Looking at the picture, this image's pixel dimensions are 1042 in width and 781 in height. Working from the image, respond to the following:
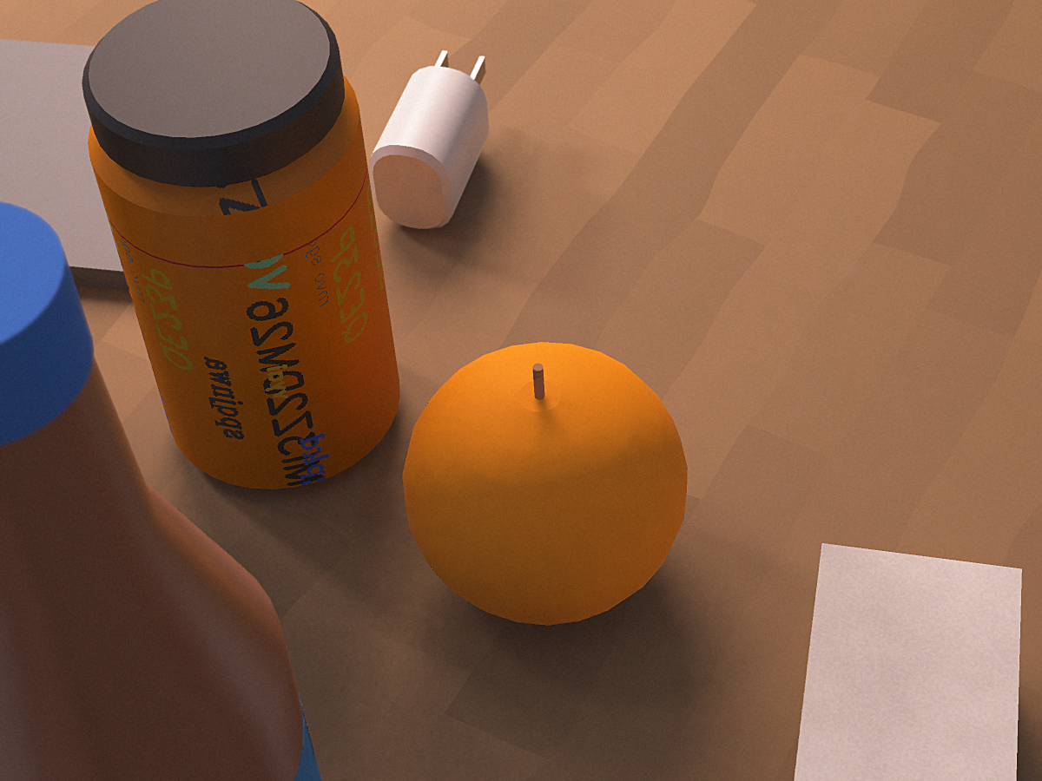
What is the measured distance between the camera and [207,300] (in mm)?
446

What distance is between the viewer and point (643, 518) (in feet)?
1.429

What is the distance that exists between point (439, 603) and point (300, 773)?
0.530 ft

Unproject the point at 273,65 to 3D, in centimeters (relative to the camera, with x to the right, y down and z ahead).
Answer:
(-5.8, -7.6, 42.9)

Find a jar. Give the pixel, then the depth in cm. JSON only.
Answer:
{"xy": [246, 234], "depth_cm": 43.0}

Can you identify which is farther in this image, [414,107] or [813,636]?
[414,107]

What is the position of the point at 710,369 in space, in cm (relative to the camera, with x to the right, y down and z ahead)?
(5.5, -0.6, 53.0)

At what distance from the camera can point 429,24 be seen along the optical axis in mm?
645

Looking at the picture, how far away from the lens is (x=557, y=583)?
0.435 m

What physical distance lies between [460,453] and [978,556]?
5.71 inches

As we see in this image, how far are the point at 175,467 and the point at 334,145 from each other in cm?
12.4

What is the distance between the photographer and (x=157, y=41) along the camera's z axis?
437 millimetres

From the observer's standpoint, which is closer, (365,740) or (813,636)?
(813,636)

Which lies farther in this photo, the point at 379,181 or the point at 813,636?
the point at 379,181

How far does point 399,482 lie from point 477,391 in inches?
2.87

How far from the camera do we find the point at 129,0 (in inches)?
26.13

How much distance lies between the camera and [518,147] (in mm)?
599

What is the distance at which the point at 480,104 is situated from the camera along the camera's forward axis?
0.575 m
